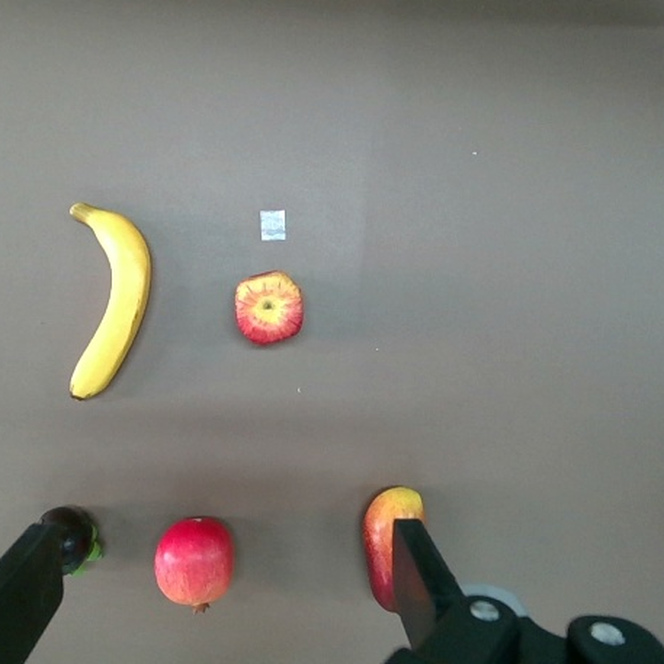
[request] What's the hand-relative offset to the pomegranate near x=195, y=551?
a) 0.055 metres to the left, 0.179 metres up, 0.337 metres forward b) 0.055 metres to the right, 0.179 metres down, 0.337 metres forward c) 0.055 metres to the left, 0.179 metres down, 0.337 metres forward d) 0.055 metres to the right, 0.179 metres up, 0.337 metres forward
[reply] c)
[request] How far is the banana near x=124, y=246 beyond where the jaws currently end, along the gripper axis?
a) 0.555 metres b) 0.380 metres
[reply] b)
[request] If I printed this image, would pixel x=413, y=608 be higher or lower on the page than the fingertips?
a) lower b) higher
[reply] a)
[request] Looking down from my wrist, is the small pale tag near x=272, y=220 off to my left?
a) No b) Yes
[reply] a)
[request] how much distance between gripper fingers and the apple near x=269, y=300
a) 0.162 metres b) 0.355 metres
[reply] b)
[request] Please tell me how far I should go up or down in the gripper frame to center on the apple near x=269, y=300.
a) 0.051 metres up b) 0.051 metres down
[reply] a)
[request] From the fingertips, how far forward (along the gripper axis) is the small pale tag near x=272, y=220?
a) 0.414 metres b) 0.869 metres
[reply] a)
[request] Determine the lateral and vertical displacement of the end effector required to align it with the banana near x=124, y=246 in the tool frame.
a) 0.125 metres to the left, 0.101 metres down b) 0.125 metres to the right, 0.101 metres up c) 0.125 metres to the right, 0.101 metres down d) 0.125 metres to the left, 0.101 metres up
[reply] d)
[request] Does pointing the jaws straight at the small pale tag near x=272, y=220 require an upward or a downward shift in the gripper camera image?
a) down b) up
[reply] b)
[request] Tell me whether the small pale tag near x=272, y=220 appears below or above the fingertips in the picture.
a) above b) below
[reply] a)
